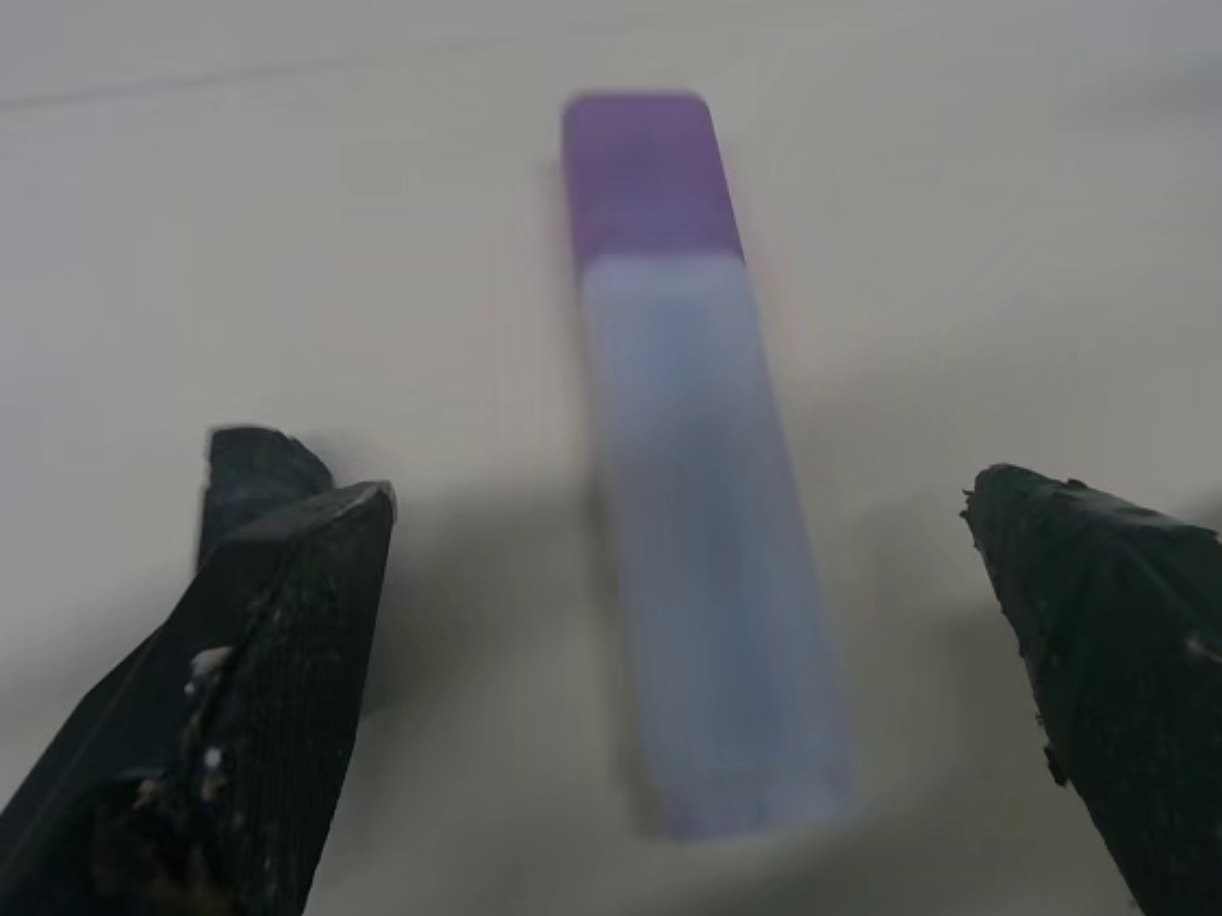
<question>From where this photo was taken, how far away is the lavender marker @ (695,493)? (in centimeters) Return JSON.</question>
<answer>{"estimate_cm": 11.6}</answer>
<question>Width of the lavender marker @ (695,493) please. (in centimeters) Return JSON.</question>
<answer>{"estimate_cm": 2.9}</answer>
